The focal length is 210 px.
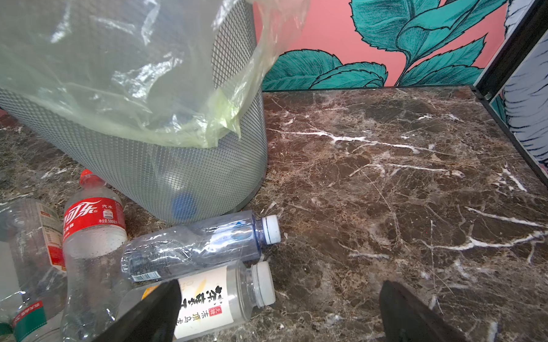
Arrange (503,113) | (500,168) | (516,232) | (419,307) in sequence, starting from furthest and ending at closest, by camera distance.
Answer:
(503,113) → (500,168) → (516,232) → (419,307)

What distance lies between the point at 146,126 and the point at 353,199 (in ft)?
0.88

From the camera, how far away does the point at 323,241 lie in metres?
0.27

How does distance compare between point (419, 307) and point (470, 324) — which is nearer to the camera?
point (419, 307)

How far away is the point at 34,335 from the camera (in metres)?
0.20

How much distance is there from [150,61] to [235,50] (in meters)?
0.07

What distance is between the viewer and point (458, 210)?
275 mm

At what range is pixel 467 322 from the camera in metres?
0.20

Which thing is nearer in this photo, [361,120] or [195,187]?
[195,187]

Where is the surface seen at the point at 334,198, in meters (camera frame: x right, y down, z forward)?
(0.090, 0.040, 0.305)

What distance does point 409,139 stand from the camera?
1.172 ft

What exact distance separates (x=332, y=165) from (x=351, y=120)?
0.12 meters

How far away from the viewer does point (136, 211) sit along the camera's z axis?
13.05 inches

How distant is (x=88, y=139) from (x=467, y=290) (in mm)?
390

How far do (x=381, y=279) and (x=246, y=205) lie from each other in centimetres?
19.8

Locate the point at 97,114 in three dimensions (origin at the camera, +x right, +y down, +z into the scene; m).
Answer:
(-0.102, -0.030, 0.122)

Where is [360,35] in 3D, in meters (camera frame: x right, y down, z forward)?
(0.177, -0.257, 0.422)

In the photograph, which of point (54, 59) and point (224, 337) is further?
point (224, 337)

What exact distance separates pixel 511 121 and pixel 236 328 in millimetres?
610

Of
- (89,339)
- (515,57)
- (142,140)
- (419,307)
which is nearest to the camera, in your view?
(419,307)

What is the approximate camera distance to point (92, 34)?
0.10 metres

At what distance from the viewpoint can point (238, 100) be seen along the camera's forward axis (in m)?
0.18

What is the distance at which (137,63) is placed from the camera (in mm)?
116
